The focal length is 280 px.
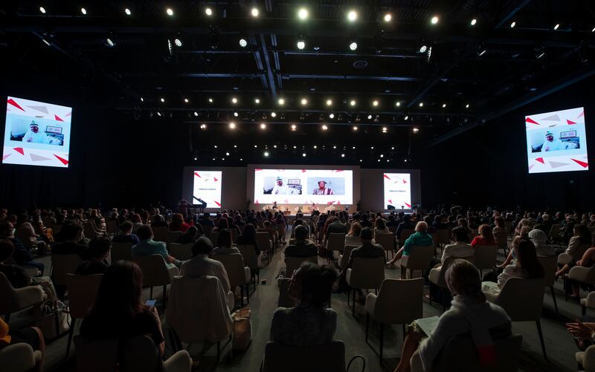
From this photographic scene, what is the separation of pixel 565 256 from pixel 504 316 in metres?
4.57

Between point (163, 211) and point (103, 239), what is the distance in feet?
39.5

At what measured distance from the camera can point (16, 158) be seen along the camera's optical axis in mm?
9742

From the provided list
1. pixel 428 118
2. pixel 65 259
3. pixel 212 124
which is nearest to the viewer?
pixel 65 259

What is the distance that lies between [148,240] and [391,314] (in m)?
3.33

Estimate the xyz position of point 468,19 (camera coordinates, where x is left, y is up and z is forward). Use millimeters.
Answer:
(-4510, 4402, 7477)

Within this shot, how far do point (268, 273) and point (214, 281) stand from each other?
148 inches

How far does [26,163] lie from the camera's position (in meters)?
10.0

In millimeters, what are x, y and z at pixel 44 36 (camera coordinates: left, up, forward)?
(6323, 3744, 7086)

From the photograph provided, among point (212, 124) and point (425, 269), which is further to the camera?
point (212, 124)

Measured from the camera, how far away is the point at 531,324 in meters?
3.64

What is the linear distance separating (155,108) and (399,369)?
12.8 meters

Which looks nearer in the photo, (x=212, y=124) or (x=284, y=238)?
(x=284, y=238)

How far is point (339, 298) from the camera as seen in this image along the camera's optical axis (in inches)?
182

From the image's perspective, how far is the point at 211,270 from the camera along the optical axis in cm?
277

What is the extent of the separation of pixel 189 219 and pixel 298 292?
288 inches

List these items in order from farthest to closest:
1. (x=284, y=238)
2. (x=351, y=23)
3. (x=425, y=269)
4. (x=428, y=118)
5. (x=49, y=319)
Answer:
(x=428, y=118) → (x=284, y=238) → (x=351, y=23) → (x=425, y=269) → (x=49, y=319)

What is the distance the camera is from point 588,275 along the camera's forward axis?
3.72 meters

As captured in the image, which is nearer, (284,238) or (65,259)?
(65,259)

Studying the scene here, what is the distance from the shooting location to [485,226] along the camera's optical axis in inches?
190

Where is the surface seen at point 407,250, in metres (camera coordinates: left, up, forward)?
(-1.88, -1.11, 4.85)

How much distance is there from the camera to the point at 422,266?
184 inches

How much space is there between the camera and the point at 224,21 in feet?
20.4
